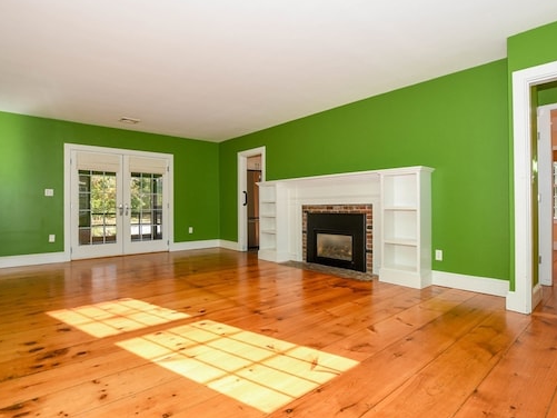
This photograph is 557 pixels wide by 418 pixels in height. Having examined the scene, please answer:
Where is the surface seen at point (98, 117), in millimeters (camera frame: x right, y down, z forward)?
(-2968, -1521, 5766)

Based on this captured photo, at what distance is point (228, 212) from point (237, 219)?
0.42 meters

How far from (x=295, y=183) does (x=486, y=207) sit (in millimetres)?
2931

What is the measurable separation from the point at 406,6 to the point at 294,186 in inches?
139

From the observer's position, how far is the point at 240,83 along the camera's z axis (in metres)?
4.15

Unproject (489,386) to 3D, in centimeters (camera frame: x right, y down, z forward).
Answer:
(109, 92, 171)

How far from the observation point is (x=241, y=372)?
1938mm

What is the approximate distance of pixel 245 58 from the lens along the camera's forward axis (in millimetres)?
3434

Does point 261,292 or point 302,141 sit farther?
point 302,141

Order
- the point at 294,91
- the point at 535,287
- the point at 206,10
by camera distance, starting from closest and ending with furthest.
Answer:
the point at 206,10 → the point at 535,287 → the point at 294,91

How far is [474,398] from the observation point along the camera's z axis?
5.29 feet

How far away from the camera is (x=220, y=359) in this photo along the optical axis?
2.11 metres

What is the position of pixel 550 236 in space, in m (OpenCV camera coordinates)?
(3.21, 0.32, 3.85)

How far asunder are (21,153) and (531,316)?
7108 millimetres

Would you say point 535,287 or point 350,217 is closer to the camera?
point 535,287

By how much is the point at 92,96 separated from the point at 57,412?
418cm

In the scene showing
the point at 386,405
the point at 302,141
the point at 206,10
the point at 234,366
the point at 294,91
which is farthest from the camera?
the point at 302,141

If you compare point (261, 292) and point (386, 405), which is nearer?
point (386, 405)

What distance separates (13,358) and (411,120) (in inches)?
171

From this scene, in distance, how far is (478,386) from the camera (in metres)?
1.72

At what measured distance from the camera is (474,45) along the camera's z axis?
10.1ft

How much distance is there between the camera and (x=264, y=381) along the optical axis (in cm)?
183

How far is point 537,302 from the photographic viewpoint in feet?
10.1
